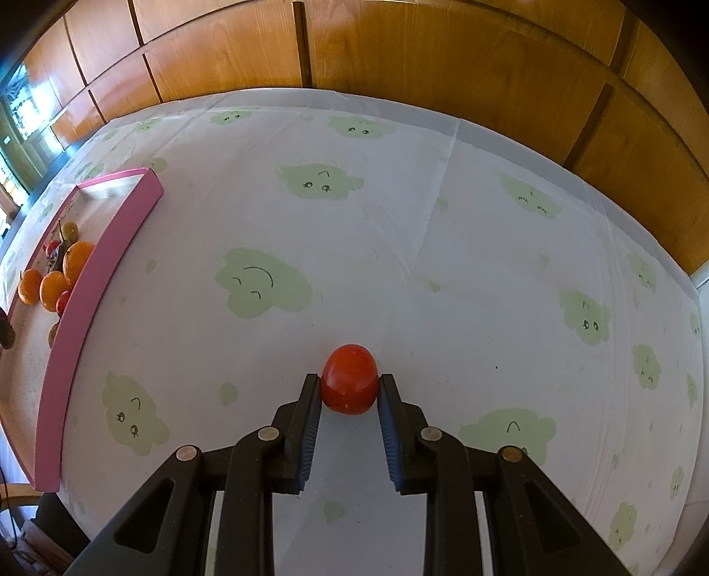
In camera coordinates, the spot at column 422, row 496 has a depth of 111 millimeters.
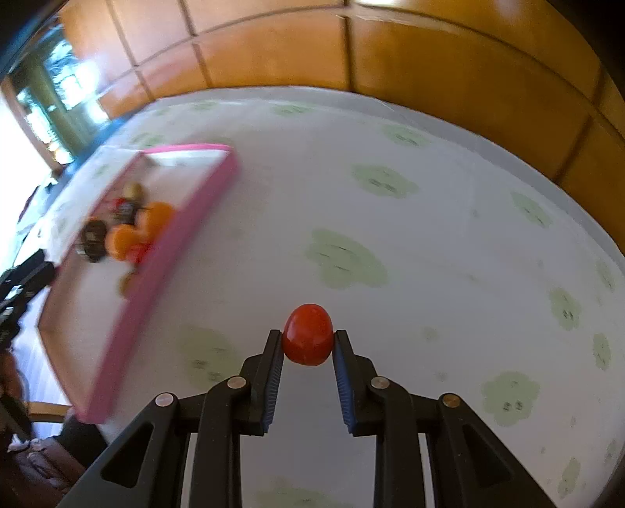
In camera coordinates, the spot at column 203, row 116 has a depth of 331 millimeters.
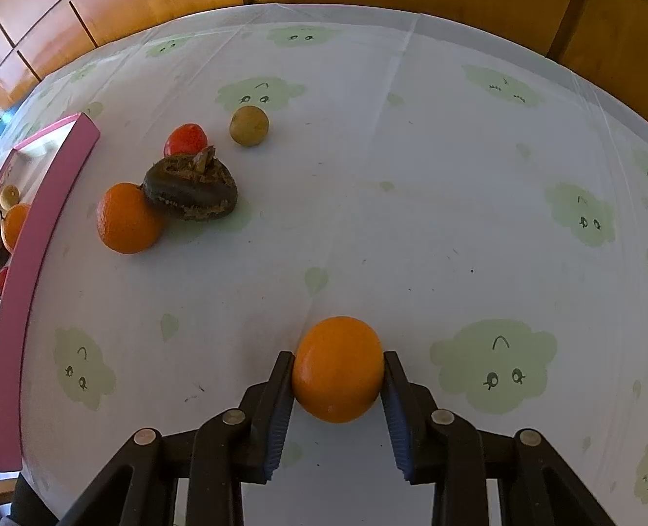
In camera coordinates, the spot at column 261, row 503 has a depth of 100 millimeters.
